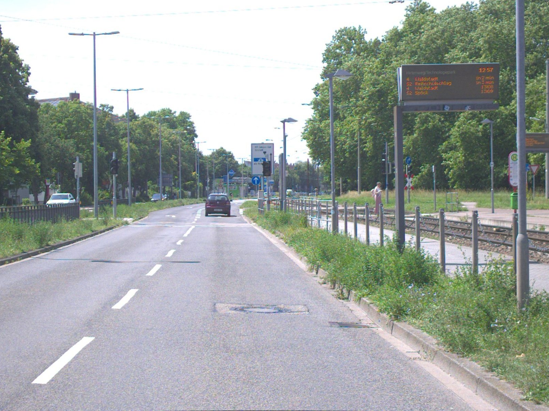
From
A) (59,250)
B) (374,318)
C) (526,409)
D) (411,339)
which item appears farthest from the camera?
(59,250)

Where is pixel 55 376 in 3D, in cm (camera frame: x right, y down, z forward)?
(-181, 141, 973)

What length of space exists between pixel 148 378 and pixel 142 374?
0.65ft

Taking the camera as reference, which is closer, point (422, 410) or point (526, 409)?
point (526, 409)

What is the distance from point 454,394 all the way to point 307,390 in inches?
45.0

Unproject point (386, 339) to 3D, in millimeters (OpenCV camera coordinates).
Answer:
(1217, 1451, 12847)

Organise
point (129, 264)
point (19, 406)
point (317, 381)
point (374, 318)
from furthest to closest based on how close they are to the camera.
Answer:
point (129, 264) → point (374, 318) → point (317, 381) → point (19, 406)

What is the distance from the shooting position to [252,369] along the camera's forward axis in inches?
407

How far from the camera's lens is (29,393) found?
8893 millimetres

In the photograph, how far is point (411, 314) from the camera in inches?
507

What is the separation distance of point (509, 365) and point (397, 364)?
60.4 inches

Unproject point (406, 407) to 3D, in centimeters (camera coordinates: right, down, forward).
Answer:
(94, 143, 842)

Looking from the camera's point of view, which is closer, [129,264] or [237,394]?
[237,394]

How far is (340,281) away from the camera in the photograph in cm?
1872

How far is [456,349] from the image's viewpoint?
10132 millimetres

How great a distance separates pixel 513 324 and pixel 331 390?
2.12 meters

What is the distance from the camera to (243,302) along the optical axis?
16867mm

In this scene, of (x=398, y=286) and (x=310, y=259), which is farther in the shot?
(x=310, y=259)

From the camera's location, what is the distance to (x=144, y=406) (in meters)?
8.40

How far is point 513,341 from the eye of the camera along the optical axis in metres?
10.3

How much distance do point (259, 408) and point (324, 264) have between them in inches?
561

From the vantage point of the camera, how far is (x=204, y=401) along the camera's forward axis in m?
8.65

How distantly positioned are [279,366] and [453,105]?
33.2ft
